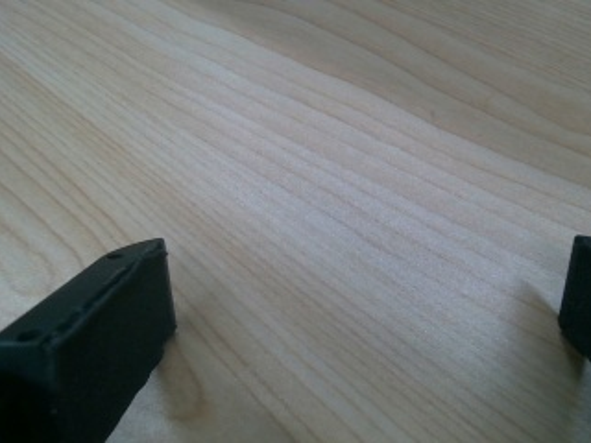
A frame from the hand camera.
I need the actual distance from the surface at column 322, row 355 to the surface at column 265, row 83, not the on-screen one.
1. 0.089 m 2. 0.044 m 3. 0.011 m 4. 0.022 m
1
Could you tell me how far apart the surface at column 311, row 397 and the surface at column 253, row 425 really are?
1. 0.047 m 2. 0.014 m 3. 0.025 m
2
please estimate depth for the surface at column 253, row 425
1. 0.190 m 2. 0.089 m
2
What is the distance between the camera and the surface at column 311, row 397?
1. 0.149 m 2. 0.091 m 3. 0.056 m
2
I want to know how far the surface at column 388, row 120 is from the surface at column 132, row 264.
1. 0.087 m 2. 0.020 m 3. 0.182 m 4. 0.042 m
1
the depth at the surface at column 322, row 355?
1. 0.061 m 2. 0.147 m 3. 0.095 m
3
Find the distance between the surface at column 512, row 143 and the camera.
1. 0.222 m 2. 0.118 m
2
